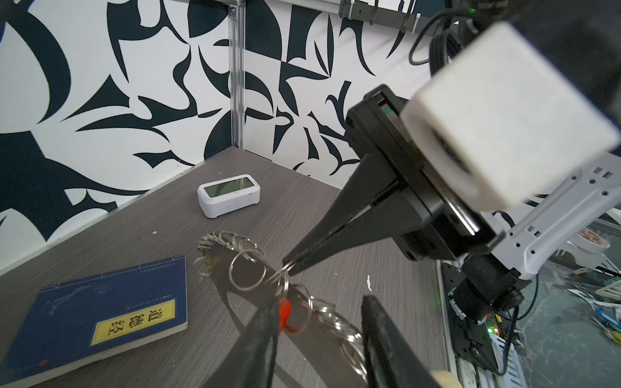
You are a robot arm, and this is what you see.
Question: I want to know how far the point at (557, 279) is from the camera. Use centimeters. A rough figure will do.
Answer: 57 centimeters

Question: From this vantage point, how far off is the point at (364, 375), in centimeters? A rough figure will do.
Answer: 10 centimeters

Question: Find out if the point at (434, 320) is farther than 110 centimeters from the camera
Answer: Nope

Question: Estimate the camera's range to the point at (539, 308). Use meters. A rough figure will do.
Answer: 0.49 meters

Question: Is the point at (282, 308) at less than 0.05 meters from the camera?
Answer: Nope

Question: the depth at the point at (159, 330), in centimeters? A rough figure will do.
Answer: 31 centimeters

